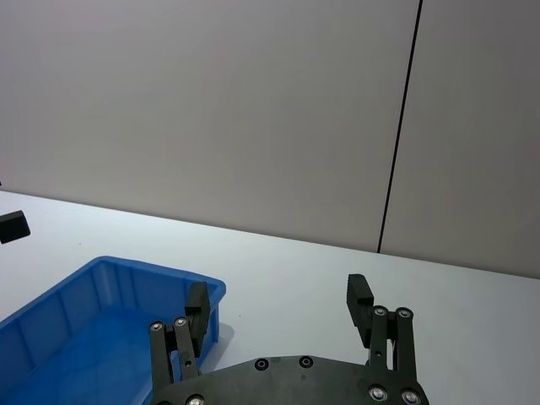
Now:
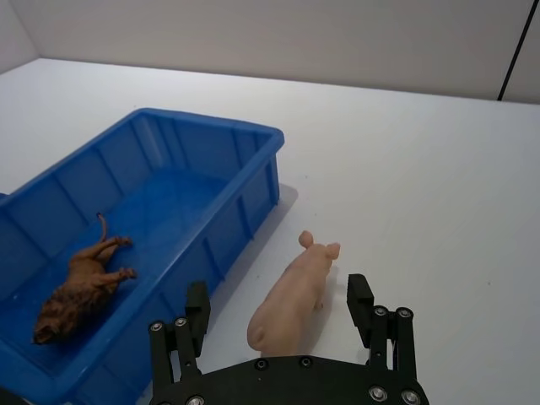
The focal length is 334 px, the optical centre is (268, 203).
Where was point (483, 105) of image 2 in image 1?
[368, 256]
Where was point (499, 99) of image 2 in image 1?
[378, 251]
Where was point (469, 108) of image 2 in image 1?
[359, 258]
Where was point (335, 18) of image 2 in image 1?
[260, 187]
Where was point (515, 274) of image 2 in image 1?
hidden
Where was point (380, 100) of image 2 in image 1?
[296, 249]
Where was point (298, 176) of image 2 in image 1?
[233, 315]
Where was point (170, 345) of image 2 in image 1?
on the gripper
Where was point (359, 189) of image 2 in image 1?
[283, 326]
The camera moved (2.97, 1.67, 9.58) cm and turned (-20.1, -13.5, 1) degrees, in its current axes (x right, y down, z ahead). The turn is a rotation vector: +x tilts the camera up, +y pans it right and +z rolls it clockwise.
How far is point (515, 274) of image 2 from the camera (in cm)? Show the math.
Match in image 1: hidden, so can't triangulate
Depth ≈ 24.1 cm
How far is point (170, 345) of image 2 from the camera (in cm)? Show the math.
Match in image 1: it moves with the camera, so can't triangulate
Depth ≈ 14.5 cm
